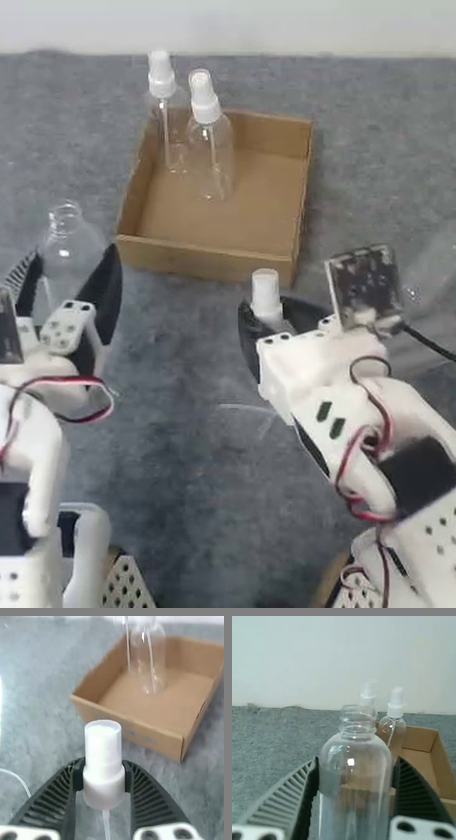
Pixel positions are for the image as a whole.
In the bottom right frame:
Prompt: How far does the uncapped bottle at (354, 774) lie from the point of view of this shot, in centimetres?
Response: Close to 11.4 cm.

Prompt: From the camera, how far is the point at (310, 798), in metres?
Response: Somewhere near 0.107 m.

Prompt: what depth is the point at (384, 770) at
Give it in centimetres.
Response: I'd say 11.7 cm.

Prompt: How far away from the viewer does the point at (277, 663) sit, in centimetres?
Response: About 47.6 cm from the camera.

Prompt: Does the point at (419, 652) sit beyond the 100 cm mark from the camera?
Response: No.

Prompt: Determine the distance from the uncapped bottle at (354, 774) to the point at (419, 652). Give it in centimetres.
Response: Looks like 43.4 cm.

